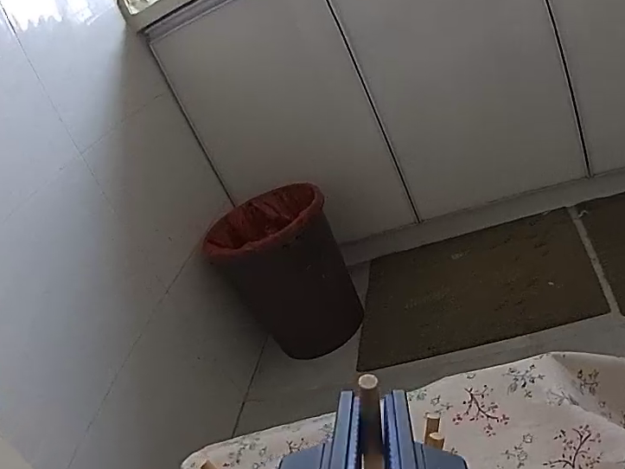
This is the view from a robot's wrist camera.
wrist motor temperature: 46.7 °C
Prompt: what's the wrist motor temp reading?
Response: 46.7 °C

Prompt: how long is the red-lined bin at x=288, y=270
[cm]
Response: I'd put the red-lined bin at x=288, y=270 at 37.1 cm.

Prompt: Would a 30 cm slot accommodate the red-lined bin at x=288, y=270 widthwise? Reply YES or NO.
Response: YES

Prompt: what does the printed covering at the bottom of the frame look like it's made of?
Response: It looks like fabric, probably a thin cloth.

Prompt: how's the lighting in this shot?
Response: Fairly dim overall, with a brighter patch in the top left corner.

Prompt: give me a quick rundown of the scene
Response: The view is tilted and looks down at a dark bin with a reddish liner, standing on the floor between a tiled wall and pale cabinet panels. Dark brown mats lie on the floor to its right. A floral cloth and the blue-grey gripper fingers, with a wooden peg between them, are at the bottom.

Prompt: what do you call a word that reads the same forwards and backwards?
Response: It's called a palindrome, like "level".

